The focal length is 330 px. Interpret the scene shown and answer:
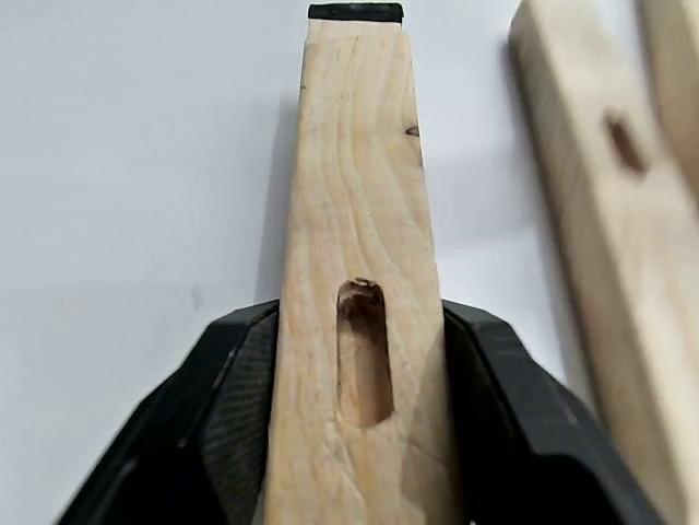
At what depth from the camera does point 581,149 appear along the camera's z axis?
0.392 ft

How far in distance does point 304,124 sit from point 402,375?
0.082 m

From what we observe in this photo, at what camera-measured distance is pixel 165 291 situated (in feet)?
0.360

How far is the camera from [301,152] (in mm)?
100

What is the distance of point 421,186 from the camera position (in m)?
0.093

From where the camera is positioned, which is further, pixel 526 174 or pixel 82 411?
pixel 526 174

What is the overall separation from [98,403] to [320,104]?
11.1 centimetres

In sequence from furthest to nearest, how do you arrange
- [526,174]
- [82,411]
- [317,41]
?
[526,174] > [317,41] > [82,411]

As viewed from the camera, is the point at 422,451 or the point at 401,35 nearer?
the point at 422,451

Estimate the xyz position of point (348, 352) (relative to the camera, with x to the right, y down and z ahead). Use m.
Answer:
(-0.002, 0.016, 0.078)

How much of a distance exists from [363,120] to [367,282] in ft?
0.182

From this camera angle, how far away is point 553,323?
0.361ft

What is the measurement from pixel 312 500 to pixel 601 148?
0.143 meters

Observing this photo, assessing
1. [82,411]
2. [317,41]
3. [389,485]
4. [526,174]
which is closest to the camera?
[389,485]

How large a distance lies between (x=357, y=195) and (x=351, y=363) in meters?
0.046

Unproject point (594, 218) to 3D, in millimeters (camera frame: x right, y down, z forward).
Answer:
(78, -23, 109)

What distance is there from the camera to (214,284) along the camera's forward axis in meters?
0.112

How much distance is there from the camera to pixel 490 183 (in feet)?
0.445

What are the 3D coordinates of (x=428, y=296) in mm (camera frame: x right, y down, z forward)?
(17, 2, 79)

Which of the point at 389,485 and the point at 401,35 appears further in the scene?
the point at 401,35

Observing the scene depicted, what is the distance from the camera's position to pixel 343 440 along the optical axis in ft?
0.217

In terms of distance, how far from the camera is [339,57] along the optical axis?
0.115 meters
